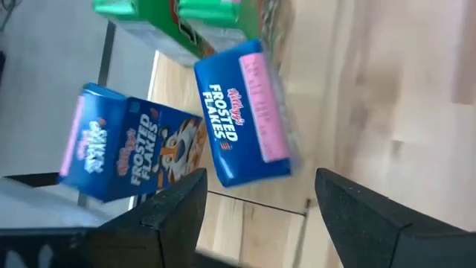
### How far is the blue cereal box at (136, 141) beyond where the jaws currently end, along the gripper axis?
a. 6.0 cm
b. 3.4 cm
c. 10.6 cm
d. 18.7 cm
a. 6.0 cm

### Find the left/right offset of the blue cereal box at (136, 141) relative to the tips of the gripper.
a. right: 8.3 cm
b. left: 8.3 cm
b. left: 8.3 cm

